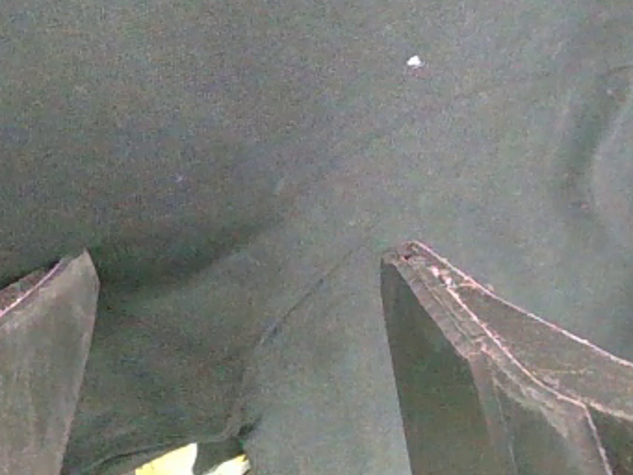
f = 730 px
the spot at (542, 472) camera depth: 7.2 centimetres
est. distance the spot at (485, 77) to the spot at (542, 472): 14.0 centimetres
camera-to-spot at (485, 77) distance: 19.4 centimetres
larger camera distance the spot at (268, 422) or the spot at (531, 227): the spot at (531, 227)
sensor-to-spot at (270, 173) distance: 15.9 centimetres
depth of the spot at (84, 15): 12.1 centimetres
